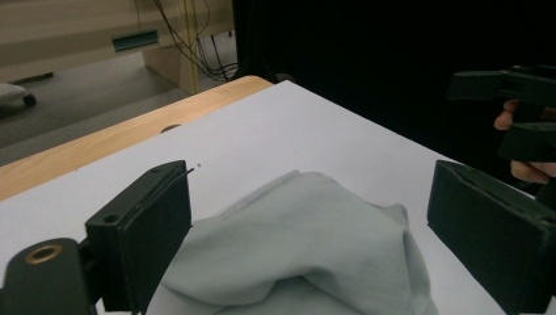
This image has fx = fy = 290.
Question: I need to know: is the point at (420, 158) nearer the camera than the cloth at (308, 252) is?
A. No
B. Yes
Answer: A

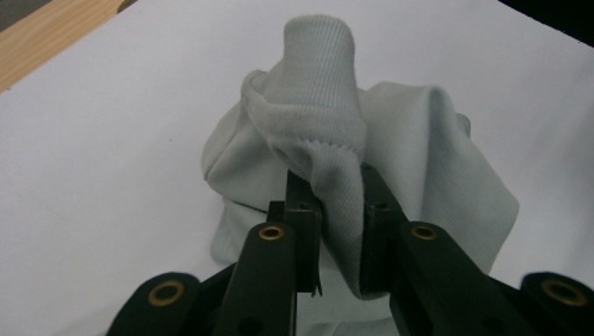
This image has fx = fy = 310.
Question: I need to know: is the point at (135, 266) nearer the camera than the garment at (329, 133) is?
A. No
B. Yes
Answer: A

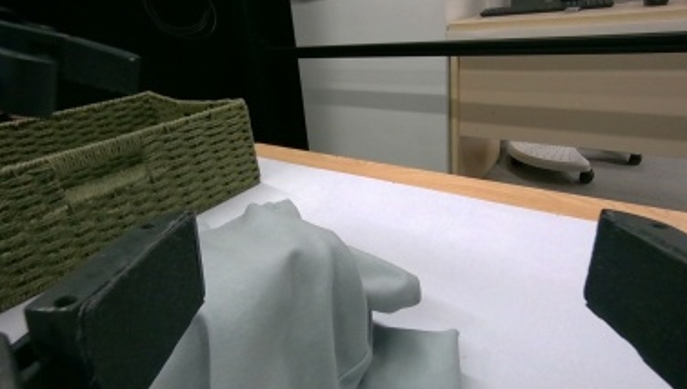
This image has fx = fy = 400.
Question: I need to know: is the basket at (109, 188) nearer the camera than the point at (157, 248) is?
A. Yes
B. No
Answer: B

